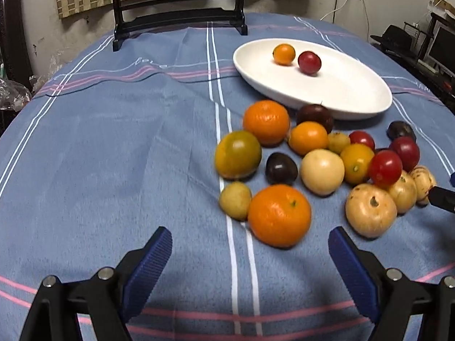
[request] For the white plate at (344, 86) to reach the red fruit at (404, 146), which depth direction relative to the camera is needed: farther or closer?
[reply] closer
[request] Which side of the small round orange fruit at (280, 213) is the red fruit at (404, 146) on in the image, left or right?
[reply] right
[request] Image-space vertical direction of the white plate at (344, 86) relative to the small round orange fruit at (280, 213): up or down?
[reply] up
[request] From what you can see, is the small round orange fruit at (280, 213) too wide to fit between fingers opened to 3 cm? Answer yes or no.
[reply] yes
[request] Is the white plate at (344, 86) closer to the camera or farther from it than the small round orange fruit at (280, 213)?
[reply] farther
[request] Take the small round orange fruit at (280, 213) as the reference point: in the frame, is the red fruit at (404, 146) up or down from it?
[reply] up
[request] Move the white plate at (344, 86), not the camera: which way, horizontally, gets it centred in the image?
[reply] left
